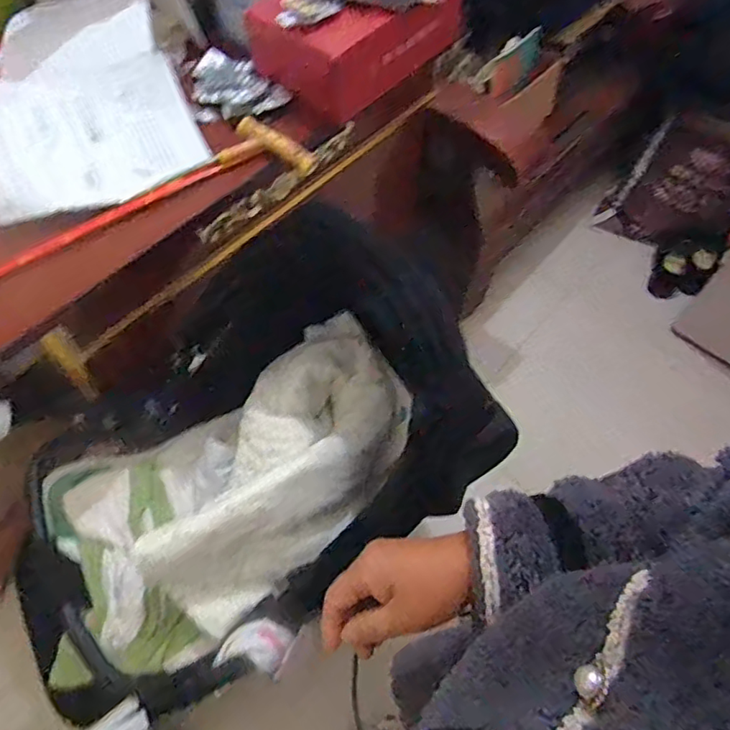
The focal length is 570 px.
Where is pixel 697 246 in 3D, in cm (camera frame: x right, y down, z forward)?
(98.2, -34.9, 167.4)

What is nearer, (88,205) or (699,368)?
(88,205)

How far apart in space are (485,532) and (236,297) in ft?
1.993

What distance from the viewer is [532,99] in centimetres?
120.0

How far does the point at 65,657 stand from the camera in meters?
0.794

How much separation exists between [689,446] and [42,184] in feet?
5.961

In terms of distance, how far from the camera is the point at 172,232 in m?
0.799

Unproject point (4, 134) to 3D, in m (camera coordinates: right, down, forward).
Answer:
(-0.474, -0.303, 0.746)

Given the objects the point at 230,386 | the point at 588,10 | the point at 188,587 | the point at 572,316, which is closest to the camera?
the point at 188,587

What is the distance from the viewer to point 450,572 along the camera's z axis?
0.373 m

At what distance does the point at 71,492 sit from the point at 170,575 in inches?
10.81

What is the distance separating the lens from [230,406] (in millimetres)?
885

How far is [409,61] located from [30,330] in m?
0.676

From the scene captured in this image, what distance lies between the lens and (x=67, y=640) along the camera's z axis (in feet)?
2.619

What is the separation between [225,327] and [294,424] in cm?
19.9

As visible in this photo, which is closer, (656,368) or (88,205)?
(88,205)

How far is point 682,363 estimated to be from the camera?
1.558 meters

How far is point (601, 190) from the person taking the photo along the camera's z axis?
1.700 metres

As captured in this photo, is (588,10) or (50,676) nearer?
(50,676)

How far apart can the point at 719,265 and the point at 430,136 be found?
2.689ft

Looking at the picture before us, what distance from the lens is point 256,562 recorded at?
0.759 metres

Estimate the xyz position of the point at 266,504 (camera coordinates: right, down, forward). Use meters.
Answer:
(-0.123, 0.175, 0.713)

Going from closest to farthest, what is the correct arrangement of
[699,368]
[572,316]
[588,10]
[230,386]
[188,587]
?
[188,587], [230,386], [588,10], [699,368], [572,316]
